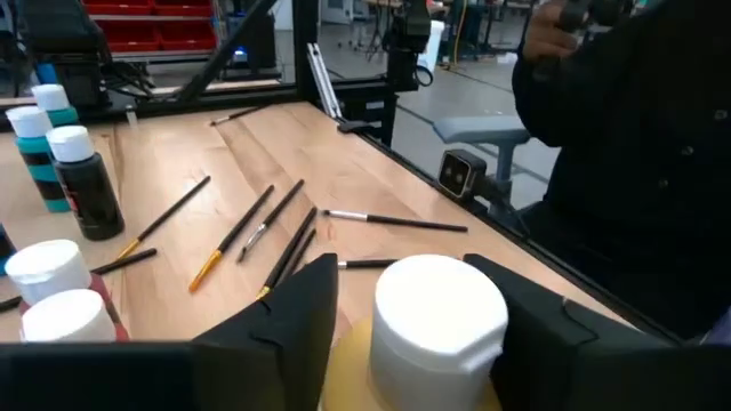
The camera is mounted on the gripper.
[INFO] range to the blue bottle near <29, 119>: 0.328 metres.
[INFO] range to the white cap near <70, 319>: 0.142 metres.
[INFO] alignment offset from the gripper's centerline to the blue bottle near <29, 119>: 0.315 metres left and 0.019 metres up.
[INFO] alignment offset from the gripper's centerline to the white cap near <70, 319>: 0.126 metres left and 0.033 metres down.
